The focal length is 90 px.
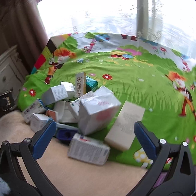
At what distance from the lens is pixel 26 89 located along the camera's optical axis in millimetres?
282

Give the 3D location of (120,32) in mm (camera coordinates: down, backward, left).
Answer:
(-426, -486, -156)

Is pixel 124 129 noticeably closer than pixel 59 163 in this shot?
No

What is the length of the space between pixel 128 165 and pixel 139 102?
0.173 m

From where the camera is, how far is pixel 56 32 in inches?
21.55

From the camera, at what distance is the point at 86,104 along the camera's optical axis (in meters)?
0.143

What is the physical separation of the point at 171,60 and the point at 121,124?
1.642ft

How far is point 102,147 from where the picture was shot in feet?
0.473

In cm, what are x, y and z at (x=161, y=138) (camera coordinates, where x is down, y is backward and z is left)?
(10.5, -18.2, -16.3)

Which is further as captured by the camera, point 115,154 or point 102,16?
point 102,16

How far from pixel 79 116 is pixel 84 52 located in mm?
416

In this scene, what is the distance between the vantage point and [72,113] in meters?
0.208

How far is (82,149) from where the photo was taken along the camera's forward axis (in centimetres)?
14.1

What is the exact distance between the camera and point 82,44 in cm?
49.2

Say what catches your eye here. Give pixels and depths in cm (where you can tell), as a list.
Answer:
- cream box (125, 128): 16.5 cm
- beige cushion (78, 173)
- white dresser (1, 78)
- green cartoon blanket (146, 84): 29.6 cm
- white printed box (89, 149): 14.2 cm

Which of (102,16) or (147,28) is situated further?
(102,16)

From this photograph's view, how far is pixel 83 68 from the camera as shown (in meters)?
0.377

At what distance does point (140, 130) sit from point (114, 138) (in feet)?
0.244
